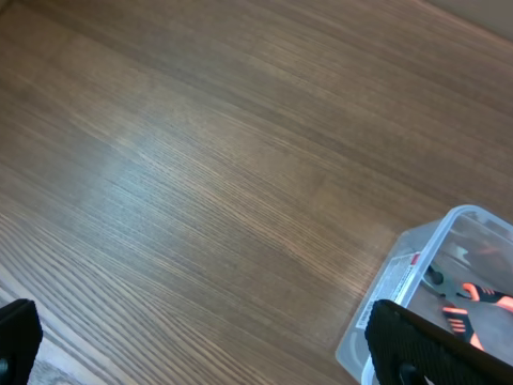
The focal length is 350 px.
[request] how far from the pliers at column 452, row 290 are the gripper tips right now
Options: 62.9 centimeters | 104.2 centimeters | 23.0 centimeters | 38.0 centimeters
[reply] 38.0 centimeters
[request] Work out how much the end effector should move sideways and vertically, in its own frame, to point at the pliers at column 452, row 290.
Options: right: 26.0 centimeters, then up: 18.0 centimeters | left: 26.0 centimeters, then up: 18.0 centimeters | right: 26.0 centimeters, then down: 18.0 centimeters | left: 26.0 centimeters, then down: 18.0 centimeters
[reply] right: 26.0 centimeters, then down: 18.0 centimeters
